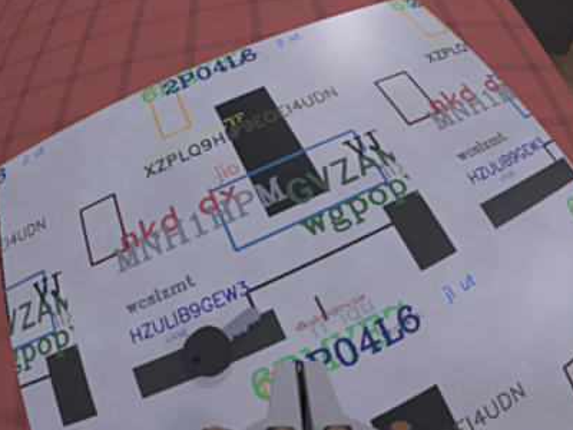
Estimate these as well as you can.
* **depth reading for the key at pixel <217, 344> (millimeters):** 186
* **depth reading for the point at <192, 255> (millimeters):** 211
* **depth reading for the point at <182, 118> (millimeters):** 254
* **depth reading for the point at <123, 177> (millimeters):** 238
